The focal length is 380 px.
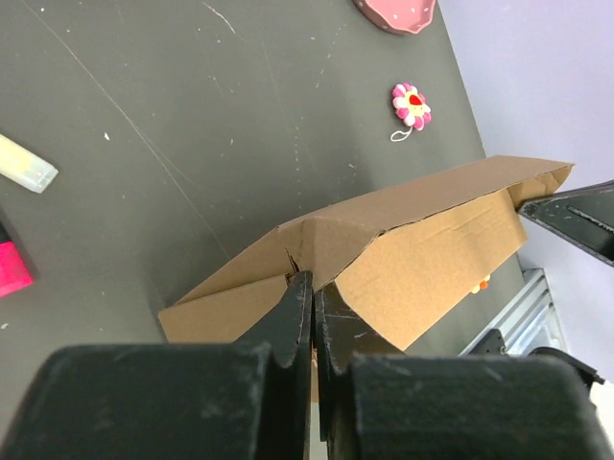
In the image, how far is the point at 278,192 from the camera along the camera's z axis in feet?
1.326

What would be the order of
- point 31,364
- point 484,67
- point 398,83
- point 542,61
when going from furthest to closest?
point 484,67, point 542,61, point 398,83, point 31,364

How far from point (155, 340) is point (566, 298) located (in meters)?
0.747

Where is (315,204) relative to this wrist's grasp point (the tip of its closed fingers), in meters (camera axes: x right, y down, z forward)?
(0.003, -0.049, 0.281)

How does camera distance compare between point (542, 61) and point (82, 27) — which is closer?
point (82, 27)

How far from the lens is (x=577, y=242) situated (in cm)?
30.8

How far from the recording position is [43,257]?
0.908 feet

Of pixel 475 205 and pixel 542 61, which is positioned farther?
pixel 542 61

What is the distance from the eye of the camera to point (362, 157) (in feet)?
1.589

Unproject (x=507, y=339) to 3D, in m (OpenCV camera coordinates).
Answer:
(0.330, 0.184, 0.626)

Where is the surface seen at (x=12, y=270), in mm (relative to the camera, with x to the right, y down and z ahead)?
(-205, 27, 254)

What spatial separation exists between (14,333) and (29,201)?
9.5 centimetres

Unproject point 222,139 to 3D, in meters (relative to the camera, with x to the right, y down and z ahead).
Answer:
(-0.089, -0.091, 0.373)

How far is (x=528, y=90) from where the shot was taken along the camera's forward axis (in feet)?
2.106

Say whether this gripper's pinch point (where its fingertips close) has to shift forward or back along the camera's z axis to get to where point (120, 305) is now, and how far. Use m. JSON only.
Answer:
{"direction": "forward", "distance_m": 0.153}

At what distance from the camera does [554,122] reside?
0.630 metres

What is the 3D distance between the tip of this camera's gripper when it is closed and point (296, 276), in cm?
1.4

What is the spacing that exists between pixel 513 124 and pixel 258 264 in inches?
26.51

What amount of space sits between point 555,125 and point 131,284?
685mm

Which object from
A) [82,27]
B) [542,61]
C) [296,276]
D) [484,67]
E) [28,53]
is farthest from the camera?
[484,67]

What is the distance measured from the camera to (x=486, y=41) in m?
0.664

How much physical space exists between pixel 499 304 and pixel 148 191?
580 mm

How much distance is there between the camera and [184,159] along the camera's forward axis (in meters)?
0.348

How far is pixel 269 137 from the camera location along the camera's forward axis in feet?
1.328

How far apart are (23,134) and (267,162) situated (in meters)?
0.208

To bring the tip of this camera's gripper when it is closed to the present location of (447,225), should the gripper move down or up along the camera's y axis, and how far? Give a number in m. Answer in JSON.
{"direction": "up", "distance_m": 0.023}

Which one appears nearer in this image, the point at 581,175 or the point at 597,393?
the point at 597,393
